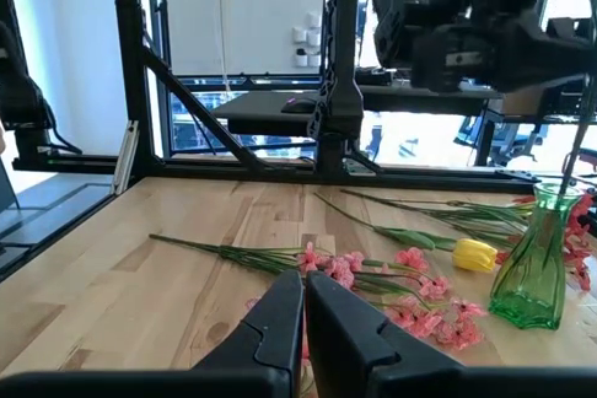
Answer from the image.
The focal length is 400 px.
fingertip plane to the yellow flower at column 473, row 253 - 317mm
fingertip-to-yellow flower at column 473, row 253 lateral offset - 221mm to the right
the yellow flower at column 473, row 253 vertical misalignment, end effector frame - 139mm down
